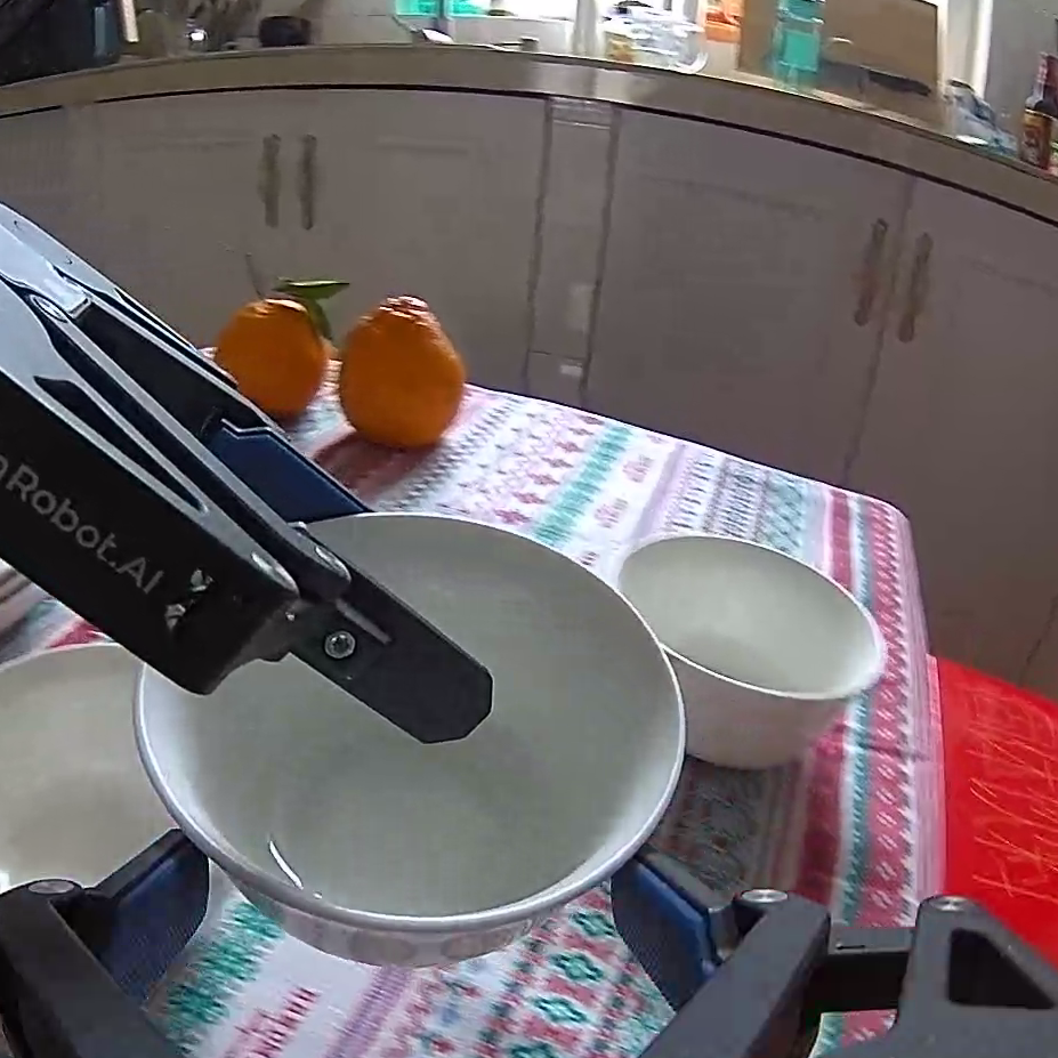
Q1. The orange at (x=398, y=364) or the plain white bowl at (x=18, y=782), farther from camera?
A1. the orange

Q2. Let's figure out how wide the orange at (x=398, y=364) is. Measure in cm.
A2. 8cm

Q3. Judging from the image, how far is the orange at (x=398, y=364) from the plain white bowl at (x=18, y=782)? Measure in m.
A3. 0.33m

